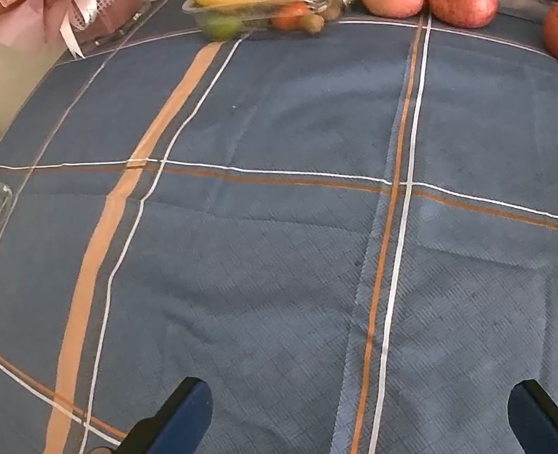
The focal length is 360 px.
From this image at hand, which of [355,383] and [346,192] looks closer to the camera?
[355,383]

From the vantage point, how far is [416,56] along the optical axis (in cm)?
29.8

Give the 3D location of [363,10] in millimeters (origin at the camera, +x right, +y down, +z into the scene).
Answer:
(85, -261, 363)

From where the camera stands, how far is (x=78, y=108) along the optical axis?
413 mm

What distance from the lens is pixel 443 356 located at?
0.175 meters

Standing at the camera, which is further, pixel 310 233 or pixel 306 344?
pixel 310 233

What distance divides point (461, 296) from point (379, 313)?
2.01 inches

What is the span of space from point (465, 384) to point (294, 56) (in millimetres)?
325

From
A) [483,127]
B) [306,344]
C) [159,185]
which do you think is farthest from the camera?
[159,185]

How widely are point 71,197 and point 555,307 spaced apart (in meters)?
0.422

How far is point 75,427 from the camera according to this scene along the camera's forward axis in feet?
0.685

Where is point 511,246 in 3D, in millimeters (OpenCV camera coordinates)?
(148, 9, 195)

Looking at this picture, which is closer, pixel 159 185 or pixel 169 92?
pixel 159 185

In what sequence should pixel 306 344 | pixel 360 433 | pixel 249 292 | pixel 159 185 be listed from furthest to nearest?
pixel 159 185, pixel 249 292, pixel 306 344, pixel 360 433

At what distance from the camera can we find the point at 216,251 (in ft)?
0.803

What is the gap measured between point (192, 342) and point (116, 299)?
7.8 centimetres

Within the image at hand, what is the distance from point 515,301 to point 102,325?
0.287 meters

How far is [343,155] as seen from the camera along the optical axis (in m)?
0.259

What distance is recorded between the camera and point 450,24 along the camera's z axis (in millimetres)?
324

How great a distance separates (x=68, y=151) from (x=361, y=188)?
13.45 inches

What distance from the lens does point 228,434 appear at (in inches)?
7.22

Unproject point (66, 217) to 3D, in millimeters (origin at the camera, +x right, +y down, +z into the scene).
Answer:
(-213, -16, 310)

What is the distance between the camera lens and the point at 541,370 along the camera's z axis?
0.154m
